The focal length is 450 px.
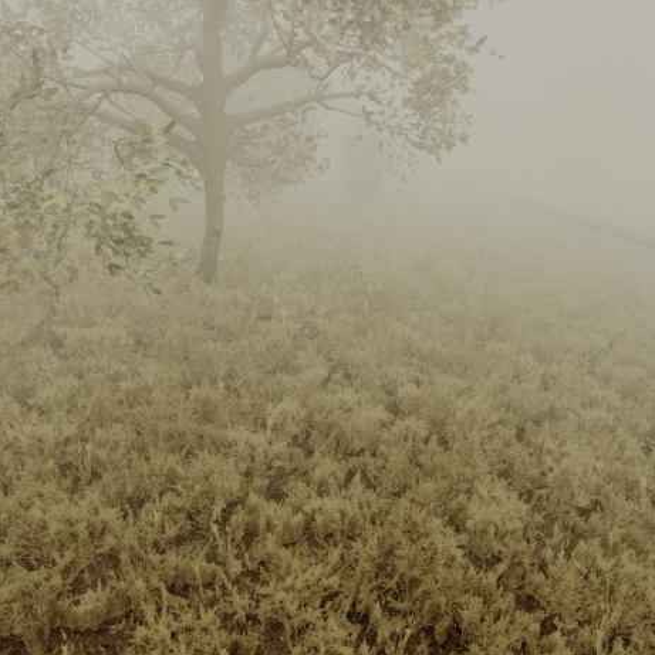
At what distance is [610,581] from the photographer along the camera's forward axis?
3965mm

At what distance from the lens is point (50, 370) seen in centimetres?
666

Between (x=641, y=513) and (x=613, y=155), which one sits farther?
(x=613, y=155)

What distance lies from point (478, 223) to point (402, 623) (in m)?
21.2

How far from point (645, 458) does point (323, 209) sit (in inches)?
607

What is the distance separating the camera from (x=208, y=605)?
13.0 ft

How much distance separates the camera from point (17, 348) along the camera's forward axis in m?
6.75

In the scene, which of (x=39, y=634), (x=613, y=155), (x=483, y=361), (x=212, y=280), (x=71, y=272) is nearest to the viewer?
(x=39, y=634)

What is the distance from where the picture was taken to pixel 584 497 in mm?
4755

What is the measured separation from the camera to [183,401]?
5839mm

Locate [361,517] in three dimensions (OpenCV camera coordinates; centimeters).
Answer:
(36, 188, 469)

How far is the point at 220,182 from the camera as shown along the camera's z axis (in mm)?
9137

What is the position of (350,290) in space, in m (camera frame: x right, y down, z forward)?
(0.53, -0.85, 9.95)

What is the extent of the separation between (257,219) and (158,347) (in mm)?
9254

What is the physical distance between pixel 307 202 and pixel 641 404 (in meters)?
16.3

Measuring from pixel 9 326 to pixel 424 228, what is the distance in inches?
609

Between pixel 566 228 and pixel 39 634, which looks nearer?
pixel 39 634

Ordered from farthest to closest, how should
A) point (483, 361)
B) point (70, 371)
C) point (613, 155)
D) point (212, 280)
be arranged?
point (613, 155)
point (212, 280)
point (483, 361)
point (70, 371)

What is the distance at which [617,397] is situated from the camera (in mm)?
6965

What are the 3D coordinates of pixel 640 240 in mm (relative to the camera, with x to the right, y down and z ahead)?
(14961, -4179, 20367)

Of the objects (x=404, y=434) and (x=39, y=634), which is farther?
(x=404, y=434)
